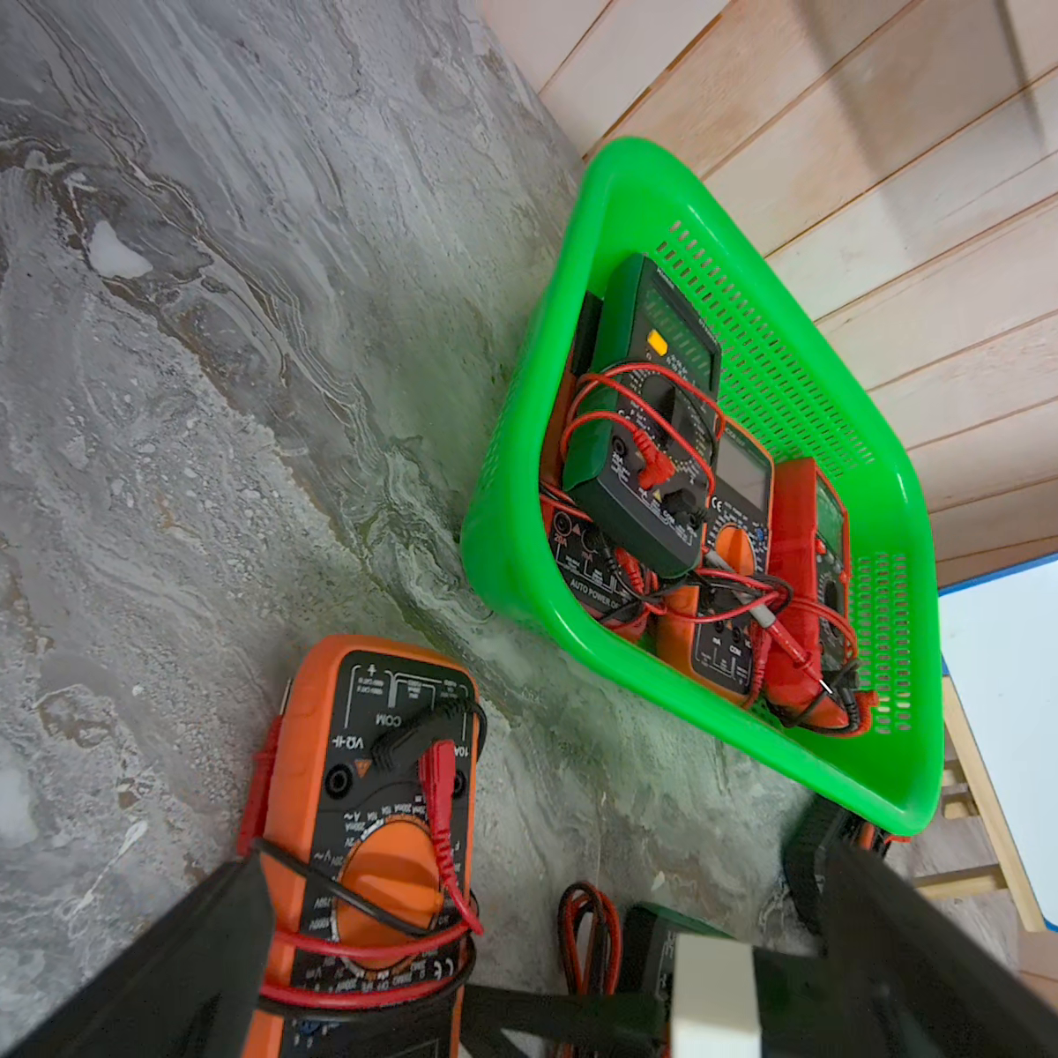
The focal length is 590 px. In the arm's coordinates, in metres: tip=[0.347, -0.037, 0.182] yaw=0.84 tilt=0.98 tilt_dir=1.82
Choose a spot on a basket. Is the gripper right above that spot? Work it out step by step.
Basket: at (518, 568)
Going straight down, the gripper lands at: (294, 808)
Error right in the picture ≈ 0.052 m
Error up in the picture ≈ 0.072 m
Picture right, in the arm's axes = (cos(yaw), sin(yaw)) = (cos(0.84), sin(0.84)) = (0.667, 0.745)
Picture up, in the arm's axes = (-sin(yaw), cos(yaw)) = (-0.745, 0.667)
Move = error right × picture right + error up × picture up = 0.052 × (0.667, 0.745) + 0.072 × (-0.745, 0.667) = (-0.019, 0.087) m
New position = tip + move = (0.347, -0.037) + (-0.019, 0.087) = (0.328, 0.050) m
Length of the move = √((-0.019)² + 0.087²) = 0.089 m
Lined up (within 0.02 m)? 0.089 ≥ 0.02, so no
